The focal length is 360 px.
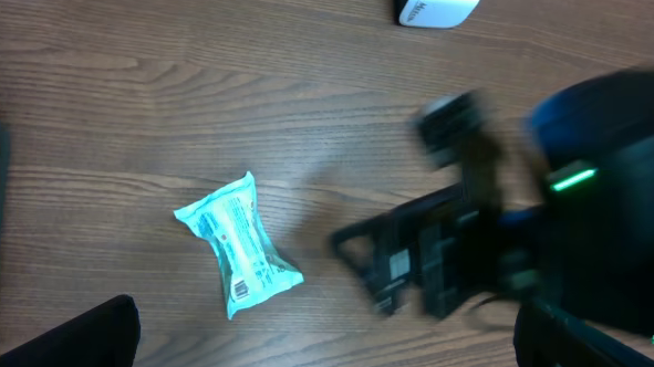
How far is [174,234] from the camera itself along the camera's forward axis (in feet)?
1.20

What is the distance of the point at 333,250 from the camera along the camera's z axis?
40.4cm

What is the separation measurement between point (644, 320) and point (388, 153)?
0.985ft

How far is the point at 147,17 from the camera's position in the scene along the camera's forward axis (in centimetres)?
38.5

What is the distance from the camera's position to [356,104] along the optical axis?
430mm

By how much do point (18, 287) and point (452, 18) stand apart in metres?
0.55

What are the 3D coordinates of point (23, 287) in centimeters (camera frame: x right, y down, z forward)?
(-28.7, 9.9, 33.0)

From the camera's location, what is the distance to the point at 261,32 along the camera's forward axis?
1.353 feet

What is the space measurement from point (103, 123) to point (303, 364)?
32.9cm

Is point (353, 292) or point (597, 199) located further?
point (353, 292)

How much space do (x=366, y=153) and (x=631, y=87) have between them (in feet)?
0.97

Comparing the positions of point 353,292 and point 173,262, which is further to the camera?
point 353,292

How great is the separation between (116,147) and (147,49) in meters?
0.11

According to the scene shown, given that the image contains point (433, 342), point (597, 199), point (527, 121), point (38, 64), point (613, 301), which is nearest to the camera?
point (597, 199)

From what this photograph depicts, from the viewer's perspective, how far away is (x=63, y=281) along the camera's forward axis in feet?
1.11

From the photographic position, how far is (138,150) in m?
0.37

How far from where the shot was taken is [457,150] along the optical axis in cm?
21.4

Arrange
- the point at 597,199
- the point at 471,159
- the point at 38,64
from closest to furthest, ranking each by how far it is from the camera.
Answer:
the point at 597,199 < the point at 471,159 < the point at 38,64

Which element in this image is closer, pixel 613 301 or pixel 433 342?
pixel 613 301

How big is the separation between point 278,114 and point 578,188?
0.32m

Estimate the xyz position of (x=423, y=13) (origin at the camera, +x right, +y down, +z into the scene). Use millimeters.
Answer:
(115, -203, 434)

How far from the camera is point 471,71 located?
473mm

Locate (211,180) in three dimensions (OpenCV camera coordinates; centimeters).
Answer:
(-12.3, -0.3, 38.1)
